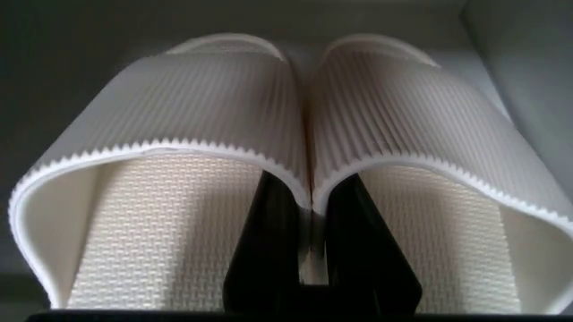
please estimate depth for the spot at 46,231 5.4 inches
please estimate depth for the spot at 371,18 10.1 inches
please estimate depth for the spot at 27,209 4.8 inches
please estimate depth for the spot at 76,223 5.8 inches
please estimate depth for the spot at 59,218 5.6 inches
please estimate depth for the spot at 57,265 5.6 inches
